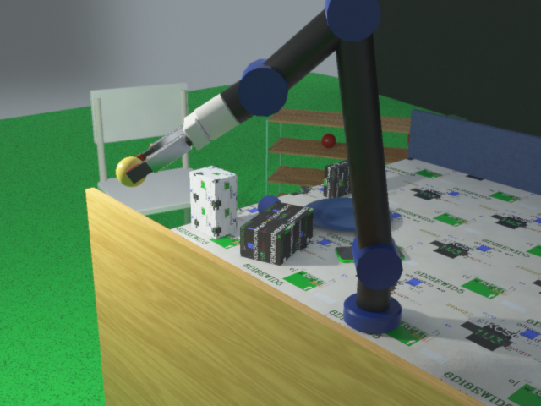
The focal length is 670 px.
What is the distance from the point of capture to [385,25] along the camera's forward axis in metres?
6.575

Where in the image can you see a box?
(276, 233)

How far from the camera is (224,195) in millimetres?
1653

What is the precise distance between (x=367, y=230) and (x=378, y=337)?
0.209 m

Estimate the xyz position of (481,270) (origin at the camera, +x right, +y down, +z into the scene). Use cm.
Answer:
(48.0, 15.3, 153.1)

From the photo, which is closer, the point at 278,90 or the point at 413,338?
the point at 278,90

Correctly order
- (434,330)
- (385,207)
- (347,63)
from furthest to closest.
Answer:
(434,330)
(385,207)
(347,63)

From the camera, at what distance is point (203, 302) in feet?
4.136

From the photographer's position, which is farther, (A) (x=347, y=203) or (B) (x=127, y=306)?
(A) (x=347, y=203)

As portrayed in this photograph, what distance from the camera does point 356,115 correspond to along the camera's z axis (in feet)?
3.756

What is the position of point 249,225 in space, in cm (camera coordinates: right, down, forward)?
(-4.8, 5.2, 156.1)

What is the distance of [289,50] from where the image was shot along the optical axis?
113.3 centimetres

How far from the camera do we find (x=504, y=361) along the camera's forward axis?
1.195 metres

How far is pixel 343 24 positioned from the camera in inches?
42.34

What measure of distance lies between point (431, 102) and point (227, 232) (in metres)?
4.866

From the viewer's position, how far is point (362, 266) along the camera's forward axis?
48.40 inches

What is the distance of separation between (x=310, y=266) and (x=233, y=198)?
28.1cm

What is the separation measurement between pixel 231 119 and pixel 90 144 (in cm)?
408.2
